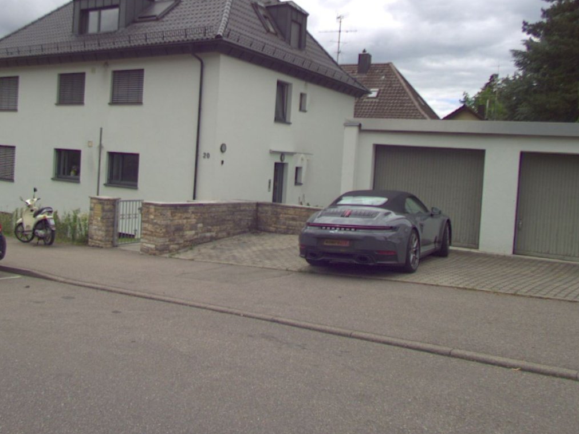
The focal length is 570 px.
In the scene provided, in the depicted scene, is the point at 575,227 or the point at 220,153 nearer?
the point at 575,227

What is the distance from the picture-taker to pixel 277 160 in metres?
20.4

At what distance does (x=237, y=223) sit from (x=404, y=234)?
558 centimetres

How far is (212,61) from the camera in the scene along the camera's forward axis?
1681cm

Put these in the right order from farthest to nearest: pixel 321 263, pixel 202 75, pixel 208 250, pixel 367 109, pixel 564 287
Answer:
pixel 367 109 → pixel 202 75 → pixel 208 250 → pixel 321 263 → pixel 564 287

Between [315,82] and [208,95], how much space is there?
6.36 m

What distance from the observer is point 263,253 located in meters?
12.1

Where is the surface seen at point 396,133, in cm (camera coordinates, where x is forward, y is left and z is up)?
(1334, -238, 187)

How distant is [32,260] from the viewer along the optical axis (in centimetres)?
1093

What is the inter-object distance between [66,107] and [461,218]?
14.3 m

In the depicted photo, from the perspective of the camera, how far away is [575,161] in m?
12.5

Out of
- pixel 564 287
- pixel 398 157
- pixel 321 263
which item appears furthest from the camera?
pixel 398 157

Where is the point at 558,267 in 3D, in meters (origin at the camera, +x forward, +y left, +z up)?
(11.58, -4.94, -0.87)

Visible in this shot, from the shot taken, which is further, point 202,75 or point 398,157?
point 202,75

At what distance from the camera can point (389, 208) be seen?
9512 mm

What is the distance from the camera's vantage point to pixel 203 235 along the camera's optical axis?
1299cm

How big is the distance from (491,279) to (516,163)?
4074 millimetres

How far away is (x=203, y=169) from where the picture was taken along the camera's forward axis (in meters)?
17.2

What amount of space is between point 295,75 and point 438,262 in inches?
438

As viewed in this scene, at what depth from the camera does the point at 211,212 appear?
1317 cm

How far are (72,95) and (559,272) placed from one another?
1644cm

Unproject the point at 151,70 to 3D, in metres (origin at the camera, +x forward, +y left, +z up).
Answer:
(18.01, 4.53, 4.65)

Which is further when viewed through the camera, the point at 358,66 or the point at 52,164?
the point at 358,66
